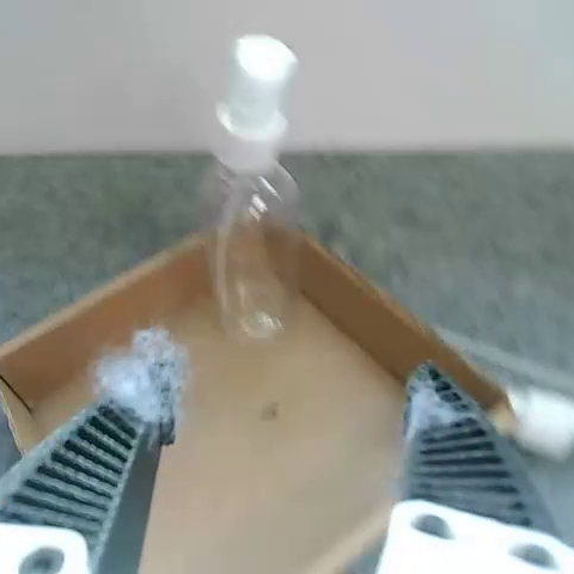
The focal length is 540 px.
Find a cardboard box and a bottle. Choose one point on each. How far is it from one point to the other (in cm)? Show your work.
Cardboard box: at (276, 477), depth ≈ 22.9 cm
Bottle: at (248, 194), depth ≈ 21.5 cm
Offset in the image plane ≈ 11.9 cm
Depth offset = 22.9 − 21.5 = 1.4 cm
Distance = √(offset in the image plane² + depth offset²) = √(11.9² + 1.4²) = 12.0 cm
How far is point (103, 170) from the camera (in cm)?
38.4
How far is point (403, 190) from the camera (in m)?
0.32
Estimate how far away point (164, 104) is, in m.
0.35
